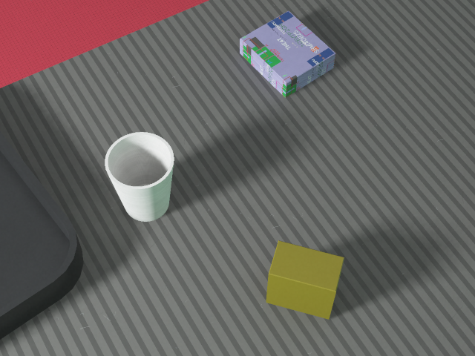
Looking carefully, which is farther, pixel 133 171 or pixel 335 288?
pixel 133 171

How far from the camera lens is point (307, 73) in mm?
931

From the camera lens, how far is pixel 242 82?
95.2 cm

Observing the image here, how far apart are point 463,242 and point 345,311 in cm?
15.2

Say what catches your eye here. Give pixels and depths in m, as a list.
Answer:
- box [303,279]: 0.739 m

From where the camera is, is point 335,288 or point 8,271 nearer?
point 335,288

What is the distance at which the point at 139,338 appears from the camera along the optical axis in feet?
2.55

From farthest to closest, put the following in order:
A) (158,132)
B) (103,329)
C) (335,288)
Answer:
(158,132) > (103,329) > (335,288)

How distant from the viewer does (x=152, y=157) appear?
83.4 cm

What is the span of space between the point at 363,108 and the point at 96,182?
32.0cm

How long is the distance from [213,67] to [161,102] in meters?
0.08

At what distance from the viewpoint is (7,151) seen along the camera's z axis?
0.85 metres

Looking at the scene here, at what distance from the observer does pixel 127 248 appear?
0.83 meters

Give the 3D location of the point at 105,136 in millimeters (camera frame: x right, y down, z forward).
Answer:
(-151, -47, 908)

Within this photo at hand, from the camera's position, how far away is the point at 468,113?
36.55 inches

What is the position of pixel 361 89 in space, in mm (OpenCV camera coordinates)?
(147, -106, 947)

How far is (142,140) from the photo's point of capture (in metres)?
0.82

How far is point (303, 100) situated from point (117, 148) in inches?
9.68
